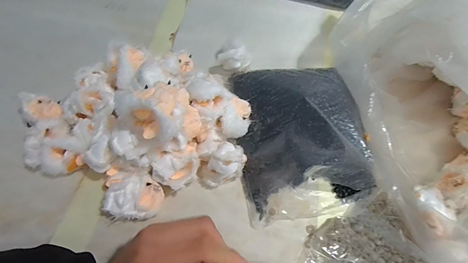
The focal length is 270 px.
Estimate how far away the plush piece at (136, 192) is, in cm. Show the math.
Edge pixels: (104, 197), (164, 197)
Physical span ≈ 7.4 cm
Span in pixels = 164 − 104 = 60 px
Depth = focal length × physical span ÷ span in pixels = 270 × 7.4 ÷ 60 = 33.3 cm
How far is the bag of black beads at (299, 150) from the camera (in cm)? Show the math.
Edge pixels: (287, 69), (314, 216)
Physical span ≈ 20.5 cm
Span in pixels = √((314 − 287)² + (216 − 69)²) = 149 px
Depth = focal length × physical span ÷ span in pixels = 270 × 20.5 ÷ 149 = 37.1 cm
